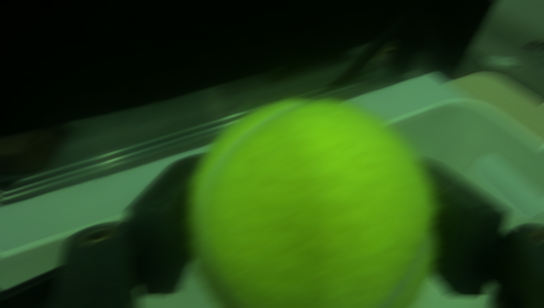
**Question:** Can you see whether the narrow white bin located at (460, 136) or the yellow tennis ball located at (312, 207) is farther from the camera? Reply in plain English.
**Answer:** The narrow white bin, it's more distant.

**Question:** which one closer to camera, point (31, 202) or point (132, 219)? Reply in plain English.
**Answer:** Point (132, 219), I think.

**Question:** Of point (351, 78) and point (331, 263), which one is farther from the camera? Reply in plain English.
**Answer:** The more distant is point (351, 78).

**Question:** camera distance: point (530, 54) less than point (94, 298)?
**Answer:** no

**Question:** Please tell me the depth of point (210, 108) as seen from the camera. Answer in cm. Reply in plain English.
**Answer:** Close to 130.6 centimetres.

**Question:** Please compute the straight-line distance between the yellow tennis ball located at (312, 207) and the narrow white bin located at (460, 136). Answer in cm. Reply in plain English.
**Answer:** I'd say 15.7 centimetres.

